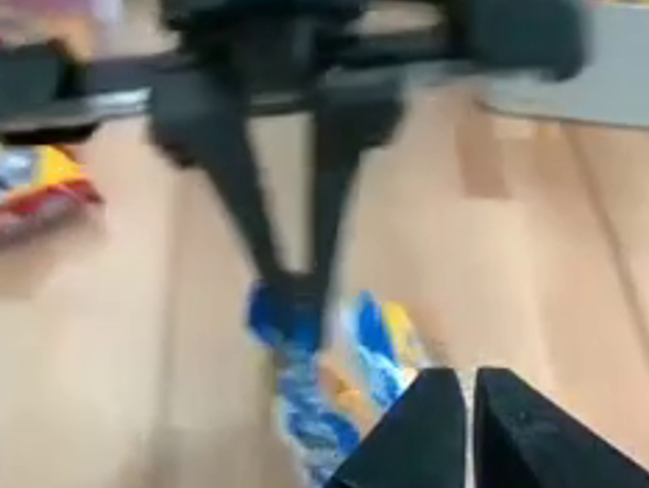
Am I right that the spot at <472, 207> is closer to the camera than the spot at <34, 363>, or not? No.
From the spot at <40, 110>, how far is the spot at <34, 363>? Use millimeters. 144
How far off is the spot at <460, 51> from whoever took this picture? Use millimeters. 273
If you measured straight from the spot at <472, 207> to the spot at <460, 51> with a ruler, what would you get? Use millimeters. 191
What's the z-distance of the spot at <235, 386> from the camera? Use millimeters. 369
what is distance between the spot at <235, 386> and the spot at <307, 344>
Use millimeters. 105
